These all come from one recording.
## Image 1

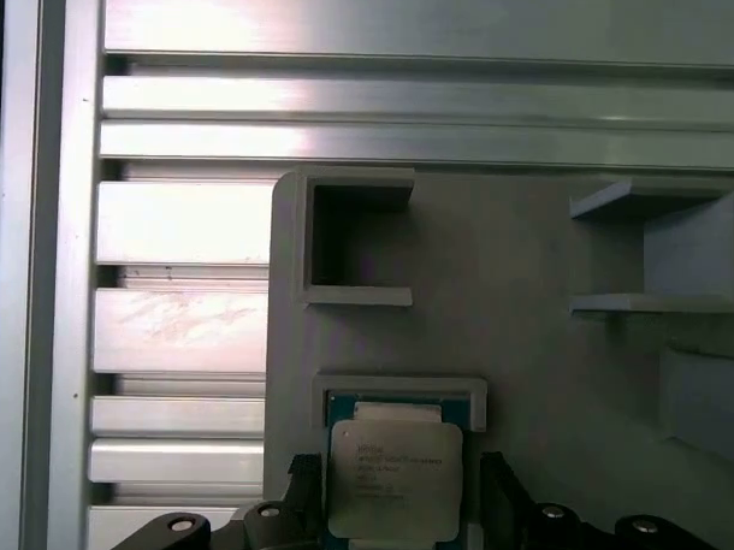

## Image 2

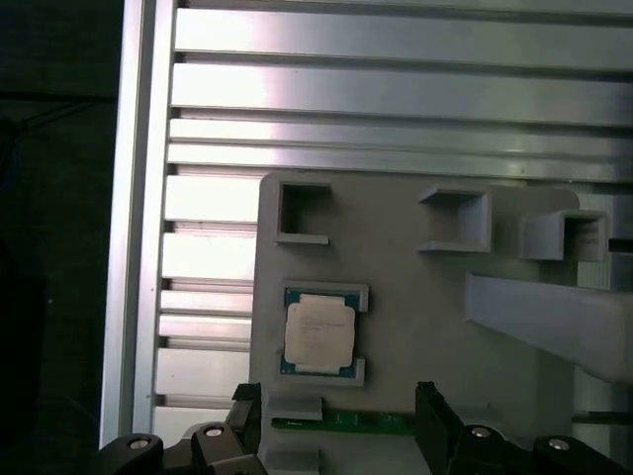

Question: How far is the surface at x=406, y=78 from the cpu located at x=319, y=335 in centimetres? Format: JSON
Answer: {"estimate_cm": 18.6}

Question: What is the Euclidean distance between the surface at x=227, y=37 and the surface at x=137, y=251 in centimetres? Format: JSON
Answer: {"estimate_cm": 16.4}

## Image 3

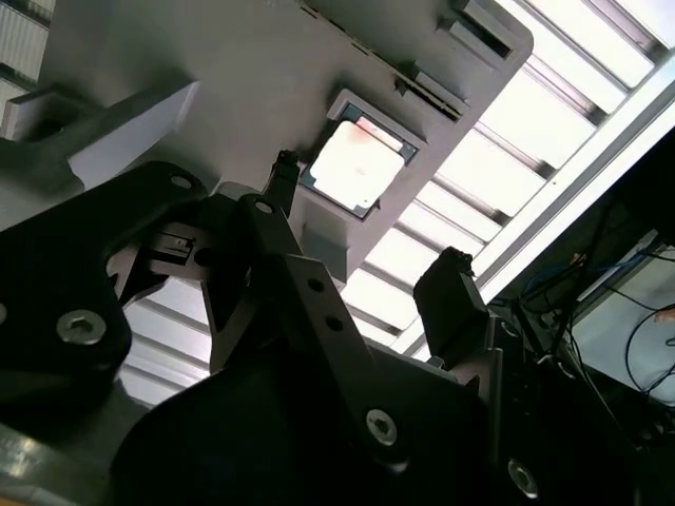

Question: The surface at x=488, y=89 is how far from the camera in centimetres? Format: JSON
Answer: {"estimate_cm": 22.6}

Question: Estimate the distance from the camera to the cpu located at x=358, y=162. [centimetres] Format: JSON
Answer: {"estimate_cm": 23.6}

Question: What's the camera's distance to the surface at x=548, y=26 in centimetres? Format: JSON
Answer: {"estimate_cm": 21.5}

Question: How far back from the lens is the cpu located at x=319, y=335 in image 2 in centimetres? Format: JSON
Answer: {"estimate_cm": 24.7}

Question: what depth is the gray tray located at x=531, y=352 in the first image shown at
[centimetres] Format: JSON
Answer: {"estimate_cm": 16.9}

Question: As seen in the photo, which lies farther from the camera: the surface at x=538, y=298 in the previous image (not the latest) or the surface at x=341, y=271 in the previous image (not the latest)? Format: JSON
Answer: {"estimate": "surface at x=341, y=271 in the previous image (not the latest)"}

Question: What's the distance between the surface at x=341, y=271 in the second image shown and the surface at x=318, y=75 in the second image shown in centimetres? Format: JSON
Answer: {"estimate_cm": 13.8}

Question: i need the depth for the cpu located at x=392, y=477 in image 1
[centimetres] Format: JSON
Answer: {"estimate_cm": 15.2}

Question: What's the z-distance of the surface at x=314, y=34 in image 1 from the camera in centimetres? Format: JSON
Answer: {"estimate_cm": 18.2}

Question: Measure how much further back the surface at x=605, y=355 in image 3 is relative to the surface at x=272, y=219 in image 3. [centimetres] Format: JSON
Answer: {"estimate_cm": 121.5}

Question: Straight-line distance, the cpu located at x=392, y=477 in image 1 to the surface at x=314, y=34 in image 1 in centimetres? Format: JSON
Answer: {"estimate_cm": 16.2}

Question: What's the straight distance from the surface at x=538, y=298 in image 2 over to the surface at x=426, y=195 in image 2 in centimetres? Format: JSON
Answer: {"estimate_cm": 9.4}

